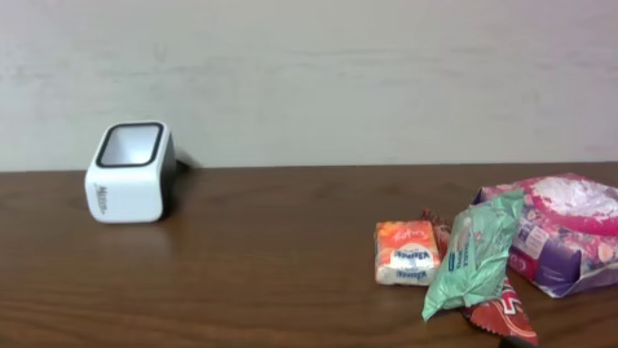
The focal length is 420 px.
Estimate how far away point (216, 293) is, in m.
0.379
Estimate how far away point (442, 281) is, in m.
0.328
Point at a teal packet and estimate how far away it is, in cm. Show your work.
Pixel: (468, 283)
Opposite edges: (449, 245), (504, 266)
Size in the image = √((504 − 449)² + (266 − 245)²) = 59 px
True size ≈ 4.7 cm
Distance from the camera = focal length × true size ÷ size in the image = 420 × 4.7 ÷ 59 = 33.5 cm
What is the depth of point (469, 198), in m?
0.503
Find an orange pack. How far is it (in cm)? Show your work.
Pixel: (407, 258)
Opposite edges: (376, 252), (438, 252)
Size in the image = 438 − 376 = 62 px
True size ≈ 5.3 cm
Distance from the camera = focal length × true size ÷ size in the image = 420 × 5.3 ÷ 62 = 35.9 cm
